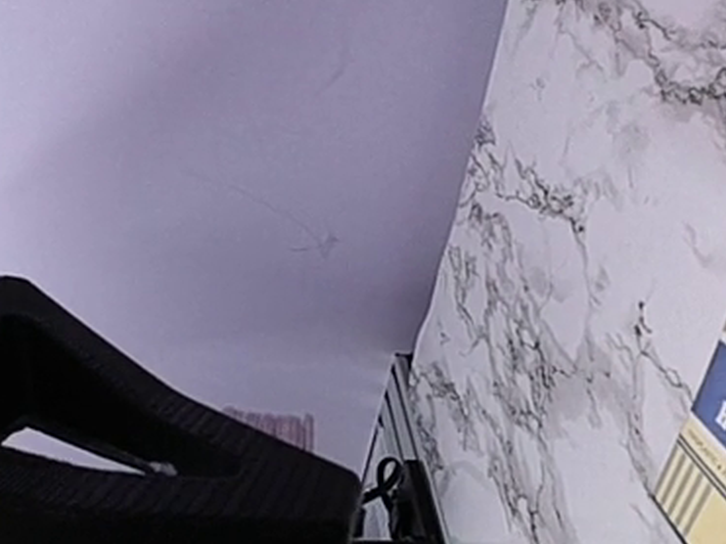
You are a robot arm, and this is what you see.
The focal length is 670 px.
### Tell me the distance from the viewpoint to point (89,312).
About 21.8 inches.

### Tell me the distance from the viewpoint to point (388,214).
About 21.2 inches.

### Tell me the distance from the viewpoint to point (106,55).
About 17.8 inches.

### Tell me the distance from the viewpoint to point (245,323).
About 22.6 inches.

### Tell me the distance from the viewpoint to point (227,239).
About 21.1 inches.

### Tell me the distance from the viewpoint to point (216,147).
About 19.6 inches.

